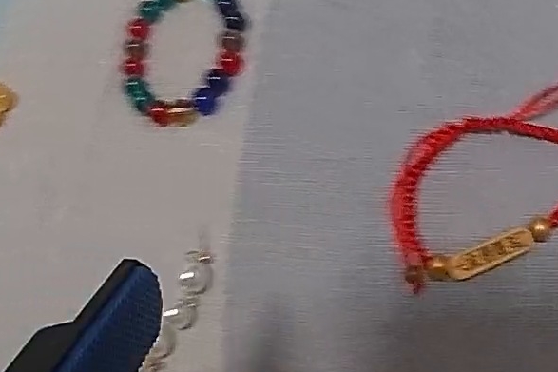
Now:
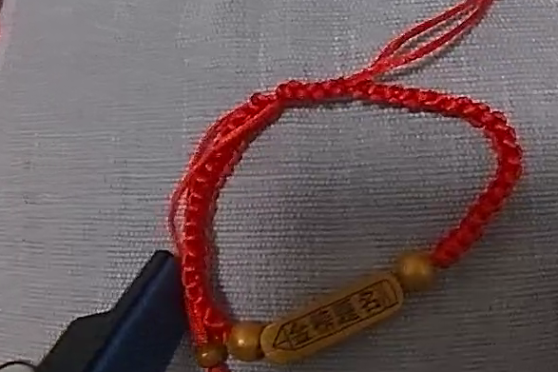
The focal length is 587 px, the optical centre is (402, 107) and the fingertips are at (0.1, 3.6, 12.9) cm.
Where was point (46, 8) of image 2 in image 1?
[286, 53]
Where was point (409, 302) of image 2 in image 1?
[534, 246]
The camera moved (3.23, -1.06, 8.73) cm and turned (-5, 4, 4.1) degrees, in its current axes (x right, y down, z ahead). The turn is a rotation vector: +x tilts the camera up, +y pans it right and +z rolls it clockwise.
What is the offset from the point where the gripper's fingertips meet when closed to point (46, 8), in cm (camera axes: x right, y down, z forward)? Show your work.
Same point in image 1: (286, 53)
Lens distortion: too large to triangulate
Depth by eye ~ 13.6 cm
Right of the camera ~ -9.6 cm
Down from the camera ~ -2.7 cm
Offset = (right, down, depth) - fingertips = (-9.6, -2.7, 13.6) - (0.1, 3.6, 12.9) = (-9.7, -6.3, 0.7) cm
Would the fingertips close on that exact spot? no
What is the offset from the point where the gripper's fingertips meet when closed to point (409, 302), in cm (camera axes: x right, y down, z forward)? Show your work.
Same point in image 1: (534, 246)
Lens distortion: small
Corrected for the turn = (534, 246) rotated by (5, -4, -4.1) degrees = (497, 183)
Shift in y = 183 - 302 = -119 px
Pixels from centre = 183 - 107 = 76 px
Depth = (focal length * move down - pixels from centre * move ahead) / shift = (587 * (-1.06) - 76 * 8.73) / (-119) = (-622.22 - 663.48) / (-119) = -1285.7 / (-119) = 10.8 cm
Right of the camera = (x - centre x) * depth / focal length = (409 - 402) * 10.8 / 587 = 0.1 cm
Down from the camera = (y - centre y) * depth / focal length = (302 - 107) * 10.8 / 587 = 3.6 cm
Offset = (right, down, depth) - fingertips = (0.1, 3.6, 10.8) - (0.1, 3.6, 12.9) = (0.0, 0.0, -2.1) cm
Would the fingertips close on that exact spot? yes
